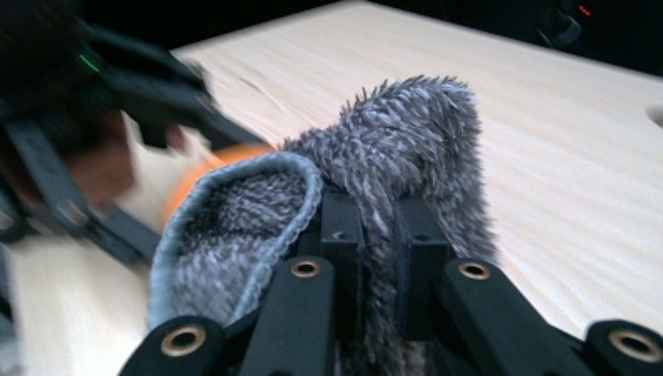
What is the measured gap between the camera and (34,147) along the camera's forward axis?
0.142 metres

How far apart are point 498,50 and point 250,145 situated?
443mm

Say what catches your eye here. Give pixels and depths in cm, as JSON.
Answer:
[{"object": "grey fuzzy sock", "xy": [413, 127], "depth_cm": 9.7}]

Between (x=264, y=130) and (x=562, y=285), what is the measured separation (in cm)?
28.0

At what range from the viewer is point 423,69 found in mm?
452

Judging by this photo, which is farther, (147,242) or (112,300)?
(112,300)

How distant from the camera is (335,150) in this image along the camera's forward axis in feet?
0.318

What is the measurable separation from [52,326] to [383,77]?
388 mm

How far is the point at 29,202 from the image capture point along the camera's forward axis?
0.482ft

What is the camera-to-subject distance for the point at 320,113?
1.256ft

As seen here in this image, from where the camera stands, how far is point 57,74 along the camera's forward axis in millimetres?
158

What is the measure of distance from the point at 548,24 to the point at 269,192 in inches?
70.58

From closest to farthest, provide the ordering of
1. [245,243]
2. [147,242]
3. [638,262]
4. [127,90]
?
[245,243] → [147,242] → [127,90] → [638,262]

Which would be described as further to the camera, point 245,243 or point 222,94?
point 222,94

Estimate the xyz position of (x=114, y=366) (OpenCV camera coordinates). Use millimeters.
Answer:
(-117, 97, 195)

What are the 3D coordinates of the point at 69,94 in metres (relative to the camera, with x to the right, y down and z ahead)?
(-0.117, -0.042, 0.161)

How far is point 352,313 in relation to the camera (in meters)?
0.075

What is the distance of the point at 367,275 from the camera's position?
3.34 inches
